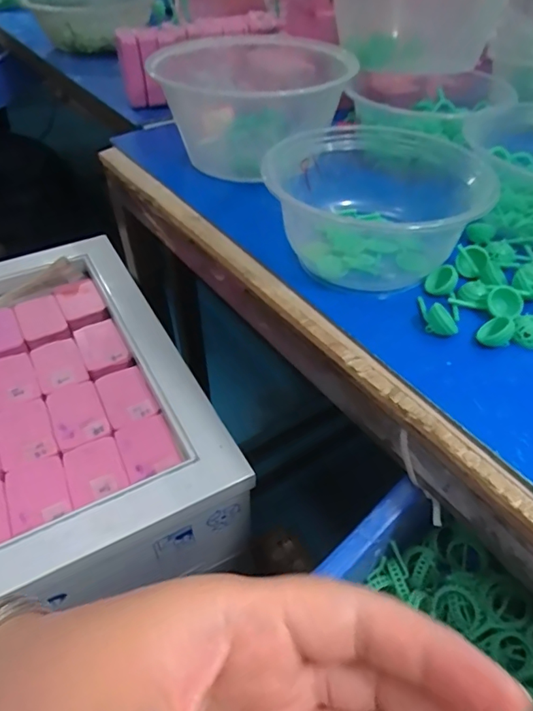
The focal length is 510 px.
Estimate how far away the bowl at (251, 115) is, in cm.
45.4
